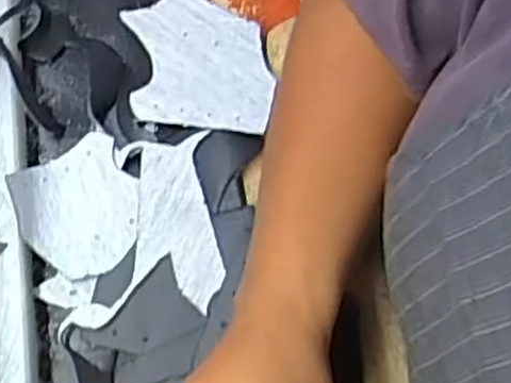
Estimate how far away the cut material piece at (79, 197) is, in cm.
52.0
